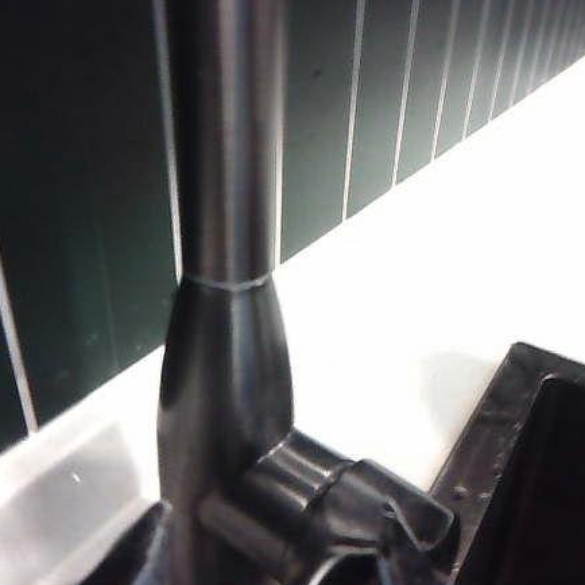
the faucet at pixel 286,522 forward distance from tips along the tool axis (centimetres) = 5
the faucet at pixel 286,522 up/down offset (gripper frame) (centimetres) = 6 down
